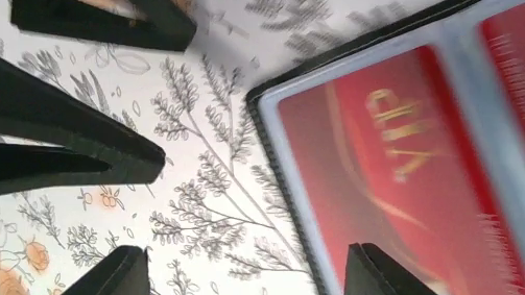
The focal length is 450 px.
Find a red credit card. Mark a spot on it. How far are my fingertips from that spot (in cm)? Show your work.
Where the fingertips would meet: pixel (252, 267), depth ≈ 9.5 cm
Red credit card: pixel (399, 190), depth ≈ 13.9 cm
Ahead = object depth - fingertip depth = 13.9 - 9.5 = 4.4 cm
Right of the fingertips ≈ 4.7 cm
Down from the fingertips ≈ -0.8 cm
Straight-line distance = √(ahead² + right² + down²) = √(4.4² + 4.7² + (-0.8)²) = 6.5 cm
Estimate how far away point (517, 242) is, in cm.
12.7
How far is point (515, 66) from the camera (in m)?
0.12
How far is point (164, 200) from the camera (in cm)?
20.3
